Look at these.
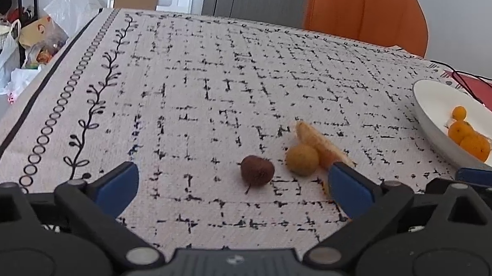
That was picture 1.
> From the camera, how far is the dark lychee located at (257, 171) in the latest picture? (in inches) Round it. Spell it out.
nine inches
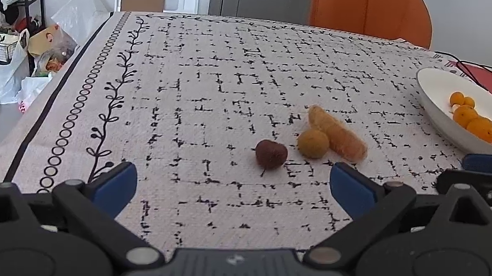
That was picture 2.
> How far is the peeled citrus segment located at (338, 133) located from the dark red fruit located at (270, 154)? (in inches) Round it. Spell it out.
three inches
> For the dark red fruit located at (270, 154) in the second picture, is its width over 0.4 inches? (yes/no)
yes
